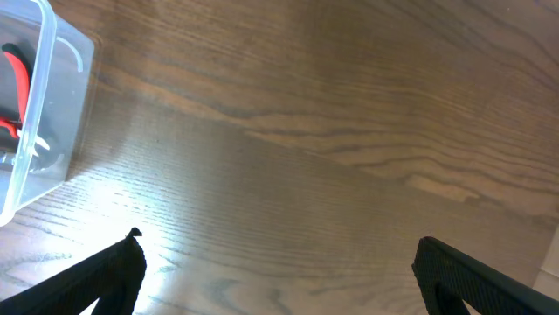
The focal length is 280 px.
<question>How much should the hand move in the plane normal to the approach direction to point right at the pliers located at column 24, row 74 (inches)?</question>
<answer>To center the pliers located at column 24, row 74 on the tool axis, the gripper moves 9.9 inches left and 1.1 inches up.</answer>
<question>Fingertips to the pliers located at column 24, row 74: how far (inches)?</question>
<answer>The pliers located at column 24, row 74 is located 13.0 inches from the end effector's fingertips.</answer>
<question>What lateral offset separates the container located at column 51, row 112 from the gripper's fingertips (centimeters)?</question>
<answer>With respect to the gripper tips, the lateral displacement of the container located at column 51, row 112 is 24.1 centimeters left.</answer>
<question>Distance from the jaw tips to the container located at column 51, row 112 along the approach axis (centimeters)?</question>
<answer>Looking down the gripper's axis, the fingertips are behind the container located at column 51, row 112 by 21.6 centimeters.</answer>
